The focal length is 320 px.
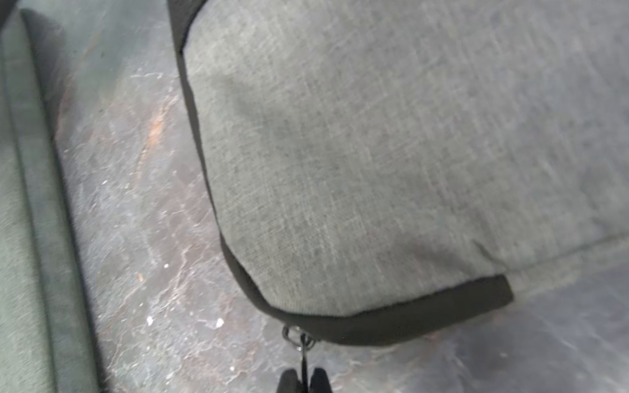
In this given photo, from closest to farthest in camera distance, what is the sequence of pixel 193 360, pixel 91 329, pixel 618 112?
pixel 618 112
pixel 193 360
pixel 91 329

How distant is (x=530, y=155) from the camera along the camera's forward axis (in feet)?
0.281

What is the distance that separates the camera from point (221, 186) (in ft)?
0.381

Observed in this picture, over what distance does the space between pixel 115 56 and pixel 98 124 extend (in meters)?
0.045

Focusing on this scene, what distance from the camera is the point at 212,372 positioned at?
15.9cm

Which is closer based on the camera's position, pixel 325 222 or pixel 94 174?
pixel 325 222

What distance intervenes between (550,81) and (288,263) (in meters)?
0.085

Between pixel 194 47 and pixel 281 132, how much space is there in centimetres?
5.4

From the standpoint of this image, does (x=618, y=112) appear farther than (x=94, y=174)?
No

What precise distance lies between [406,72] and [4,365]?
10.38 inches

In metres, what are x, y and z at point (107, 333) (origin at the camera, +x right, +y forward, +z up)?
(-0.133, 0.199, -0.082)

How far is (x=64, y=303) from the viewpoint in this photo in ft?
0.656

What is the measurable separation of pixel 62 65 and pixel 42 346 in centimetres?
20.0

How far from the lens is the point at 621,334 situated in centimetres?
9.3

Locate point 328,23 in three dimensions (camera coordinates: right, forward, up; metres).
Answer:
(0.004, 0.105, 0.051)

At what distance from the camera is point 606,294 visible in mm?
96

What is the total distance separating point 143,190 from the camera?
7.81 inches

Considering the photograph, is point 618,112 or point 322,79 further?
point 322,79

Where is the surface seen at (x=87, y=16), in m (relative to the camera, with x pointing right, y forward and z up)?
(-0.172, 0.249, 0.126)

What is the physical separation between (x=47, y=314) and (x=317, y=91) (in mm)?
211

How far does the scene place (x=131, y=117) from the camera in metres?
0.211

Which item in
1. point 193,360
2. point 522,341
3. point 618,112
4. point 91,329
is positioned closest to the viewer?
point 618,112

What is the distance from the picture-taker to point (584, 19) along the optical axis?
79 mm
